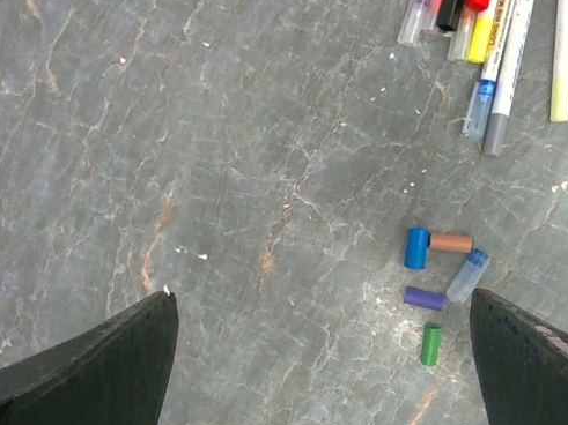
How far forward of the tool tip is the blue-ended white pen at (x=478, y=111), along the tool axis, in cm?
About 22.5 centimeters.
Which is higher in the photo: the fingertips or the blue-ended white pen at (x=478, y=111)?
The blue-ended white pen at (x=478, y=111).
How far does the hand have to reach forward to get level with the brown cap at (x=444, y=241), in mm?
About 156 millimeters.
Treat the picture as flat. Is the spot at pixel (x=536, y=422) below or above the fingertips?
Below.
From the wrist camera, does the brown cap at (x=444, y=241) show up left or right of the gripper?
Right.
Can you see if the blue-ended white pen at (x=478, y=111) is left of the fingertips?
No.
